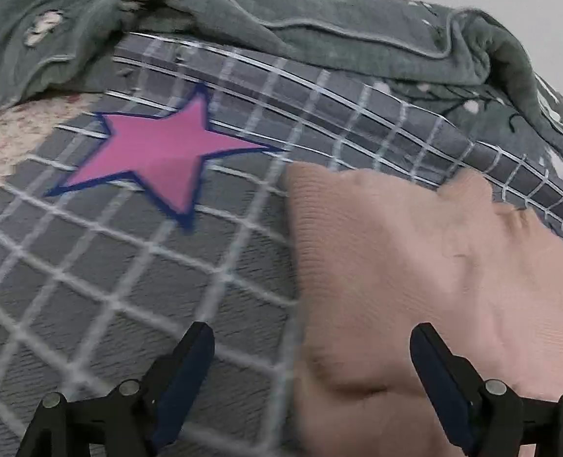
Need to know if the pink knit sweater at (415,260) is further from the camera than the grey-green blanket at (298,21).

no

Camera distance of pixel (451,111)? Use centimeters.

About 27.8 cm.

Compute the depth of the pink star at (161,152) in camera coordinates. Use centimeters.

21.0 cm.

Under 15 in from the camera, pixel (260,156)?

yes

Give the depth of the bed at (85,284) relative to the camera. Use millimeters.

126 mm.

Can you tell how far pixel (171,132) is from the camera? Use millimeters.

It's about 232 mm away.

